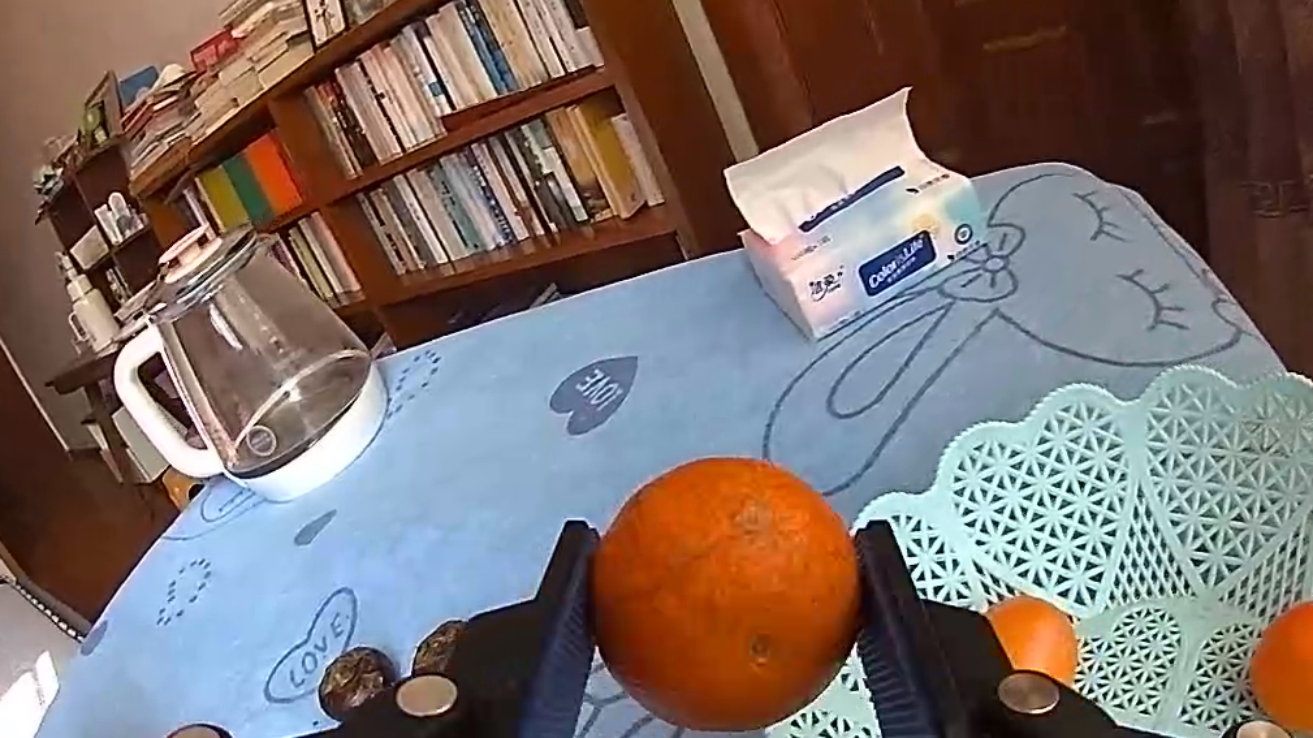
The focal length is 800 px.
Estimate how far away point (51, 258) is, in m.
2.775
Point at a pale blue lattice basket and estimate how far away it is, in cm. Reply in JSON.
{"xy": [1180, 516], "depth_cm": 24.1}
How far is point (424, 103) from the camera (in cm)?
140.9
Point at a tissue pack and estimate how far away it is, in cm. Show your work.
Location: (847, 210)
Endpoints: (810, 132), (897, 290)
Size in the image = √((897 − 810)² + (290 − 132)²) = 180 px
True size ≈ 10.4 cm
Depth = focal length × true size ÷ size in the image = 800 × 10.4 ÷ 180 = 46.2 cm
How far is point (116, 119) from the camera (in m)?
2.000
